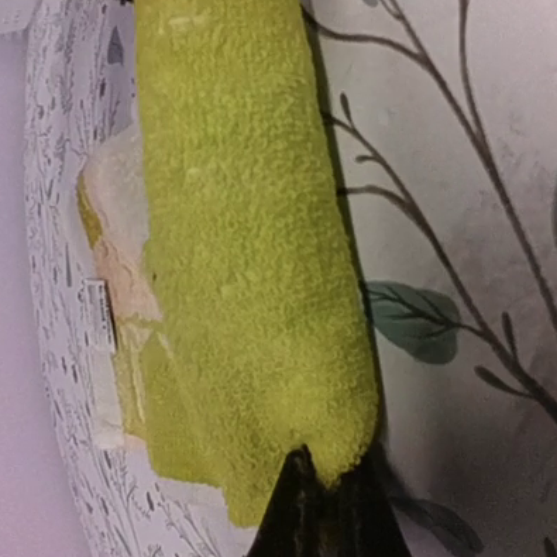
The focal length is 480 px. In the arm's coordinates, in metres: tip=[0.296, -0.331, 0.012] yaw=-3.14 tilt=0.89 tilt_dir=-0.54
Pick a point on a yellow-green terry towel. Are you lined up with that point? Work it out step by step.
Yellow-green terry towel: at (257, 367)
Spot straight below the gripper: (329, 469)
Error right in the picture: about 0.001 m
Error up in the picture: about 0.028 m
Picture right, in the arm's axes = (cos(yaw), sin(yaw)) = (cos(-3.14), sin(-3.14)) = (-1.000, -0.002)
Picture up, in the arm's axes = (-sin(yaw), cos(yaw)) = (0.002, -1.000)
Move = error right * picture right + error up * picture up = 0.001 * (-1.000, -0.002) + 0.028 * (0.002, -1.000) = (-0.001, -0.028) m
Target = tip + move = (0.296, -0.331) + (-0.001, -0.028) = (0.295, -0.359) m
Distance to move = sqrt((-0.001)^2 + (-0.028)^2) = 0.028 m
Lined up (within 0.02 m)? 0.028 >= 0.02, so no
